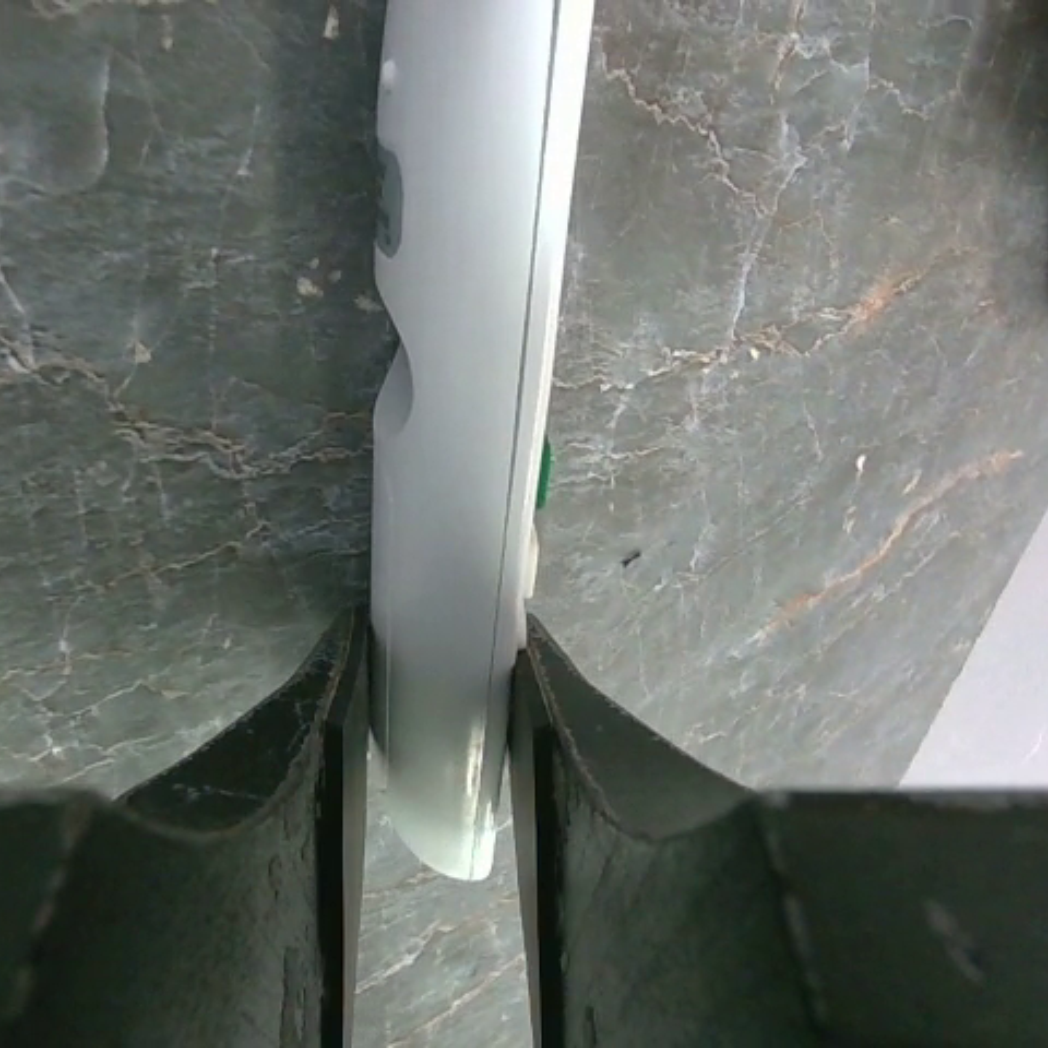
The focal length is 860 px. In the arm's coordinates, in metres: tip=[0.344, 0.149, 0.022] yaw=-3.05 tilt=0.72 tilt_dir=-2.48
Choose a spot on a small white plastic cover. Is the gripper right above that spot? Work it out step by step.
Small white plastic cover: at (481, 75)
Where the gripper would land: (393, 594)
Offset right in the picture ≈ -0.005 m, after correcting for the viewing angle (in raw pixels, the point is right of the landing spot)
Offset up in the picture ≈ 0.087 m
Picture right, in the arm's axes = (cos(yaw), sin(yaw)) = (cos(-3.05), sin(-3.05)) = (-0.996, -0.091)
Picture up, in the arm's axes = (-sin(yaw), cos(yaw)) = (0.091, -0.996)
Move = offset right · picture right + offset up · picture up = -0.005 · (-0.996, -0.091) + 0.087 · (0.091, -0.996) = (0.013, -0.086) m
New position = tip + move = (0.344, 0.149) + (0.013, -0.086) = (0.357, 0.063) m
Distance to move = √(0.013² + (-0.086)²) = 0.087 m
Lined up (within 0.02 m)? 0.087 ≥ 0.02, so no
